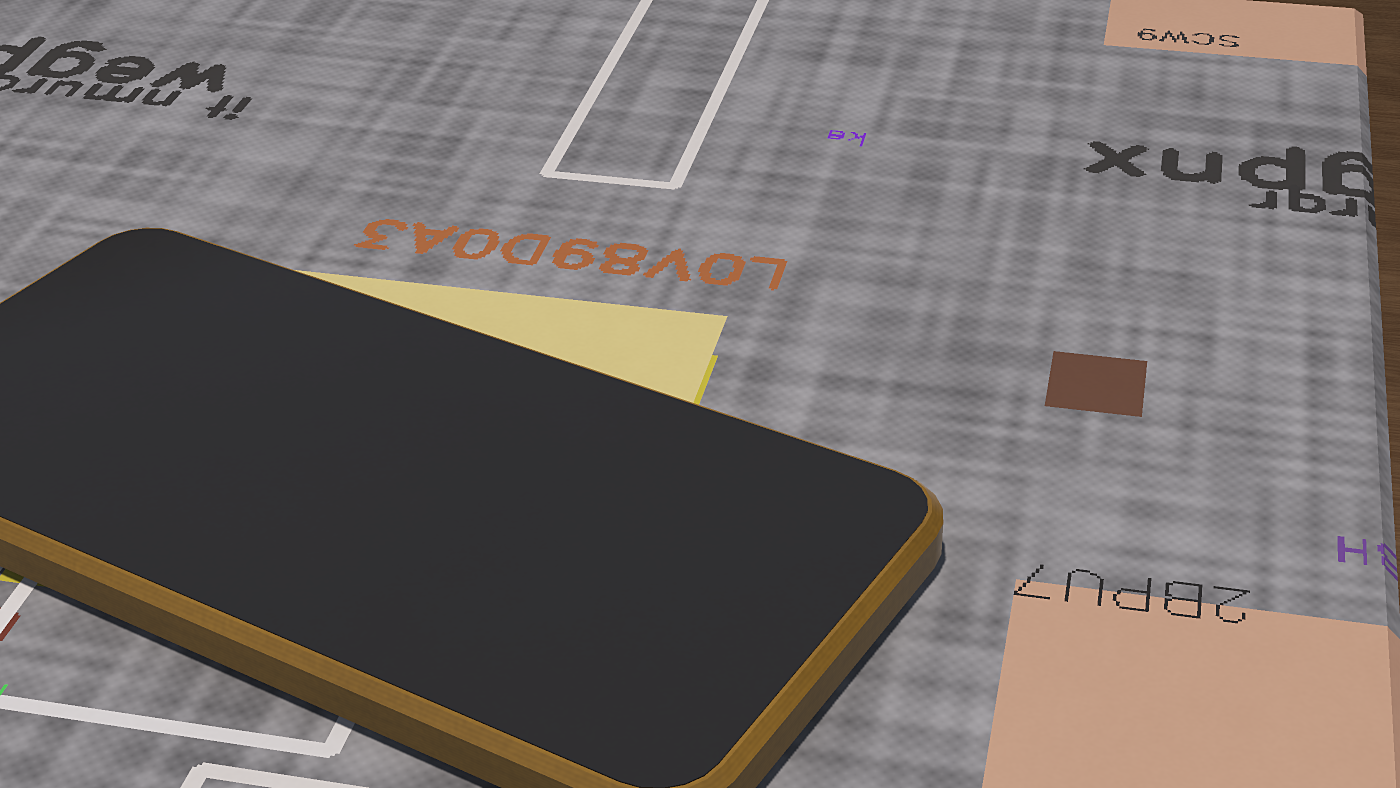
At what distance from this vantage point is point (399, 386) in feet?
0.989

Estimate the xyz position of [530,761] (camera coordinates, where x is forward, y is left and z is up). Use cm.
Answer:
(24.2, 1.9, -4.1)

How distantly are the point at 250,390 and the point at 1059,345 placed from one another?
0.117 meters

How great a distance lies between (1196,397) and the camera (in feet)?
1.020

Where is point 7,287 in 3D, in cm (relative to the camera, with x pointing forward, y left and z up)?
(34.0, 10.7, 1.7)

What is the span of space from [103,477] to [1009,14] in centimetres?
20.8

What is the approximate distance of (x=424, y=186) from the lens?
1.198ft

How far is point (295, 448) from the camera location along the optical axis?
290mm

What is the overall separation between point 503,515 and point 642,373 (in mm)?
48

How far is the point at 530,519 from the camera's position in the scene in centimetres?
27.6

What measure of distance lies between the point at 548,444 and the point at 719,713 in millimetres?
57

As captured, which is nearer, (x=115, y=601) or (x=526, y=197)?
(x=115, y=601)

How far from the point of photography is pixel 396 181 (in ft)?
1.203

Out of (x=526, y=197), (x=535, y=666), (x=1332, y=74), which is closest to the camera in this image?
(x=535, y=666)

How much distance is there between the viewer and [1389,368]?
182.2 centimetres

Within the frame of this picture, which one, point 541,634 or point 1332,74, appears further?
point 1332,74

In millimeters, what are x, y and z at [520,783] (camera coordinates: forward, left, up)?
(244, 20, -43)

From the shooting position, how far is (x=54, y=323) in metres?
0.316

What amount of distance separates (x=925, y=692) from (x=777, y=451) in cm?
4.2

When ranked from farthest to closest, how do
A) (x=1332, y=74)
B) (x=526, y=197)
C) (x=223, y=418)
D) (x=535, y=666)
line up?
(x=1332, y=74) > (x=526, y=197) > (x=223, y=418) > (x=535, y=666)

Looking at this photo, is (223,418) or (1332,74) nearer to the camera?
(223,418)

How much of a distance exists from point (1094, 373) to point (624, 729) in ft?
0.345

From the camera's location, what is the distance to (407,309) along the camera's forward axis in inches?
12.51
